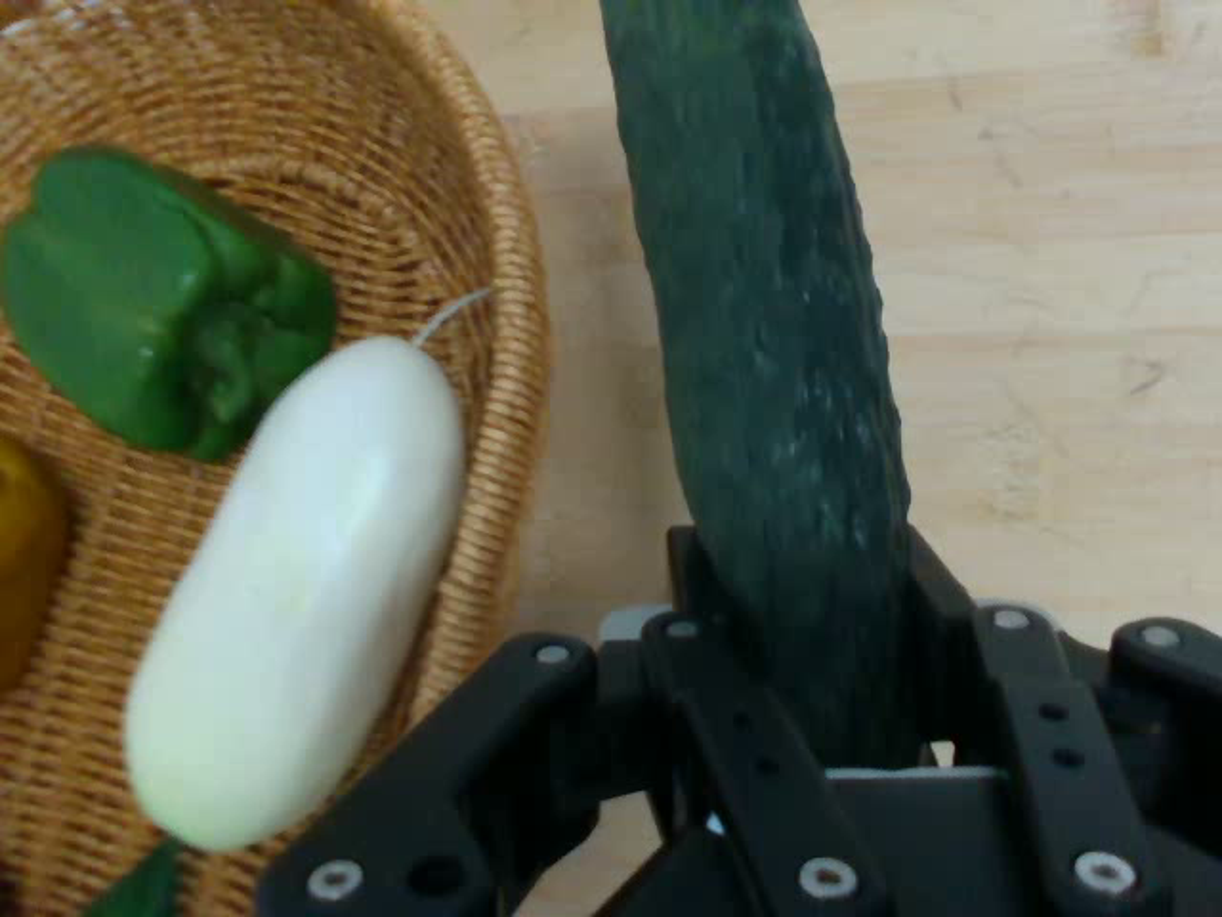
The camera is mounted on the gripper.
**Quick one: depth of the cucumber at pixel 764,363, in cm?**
The camera is 16.2 centimeters from the cucumber at pixel 764,363.

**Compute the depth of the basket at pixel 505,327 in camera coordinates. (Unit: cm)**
The camera is 27.2 centimeters from the basket at pixel 505,327.

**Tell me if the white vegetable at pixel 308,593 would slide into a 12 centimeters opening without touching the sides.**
Yes.

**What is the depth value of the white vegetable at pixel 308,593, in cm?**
Maybe 28.1 centimeters.

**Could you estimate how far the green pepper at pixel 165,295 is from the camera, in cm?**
Approximately 29.4 centimeters.

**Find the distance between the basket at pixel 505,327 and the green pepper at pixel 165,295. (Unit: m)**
Close to 0.091 meters.

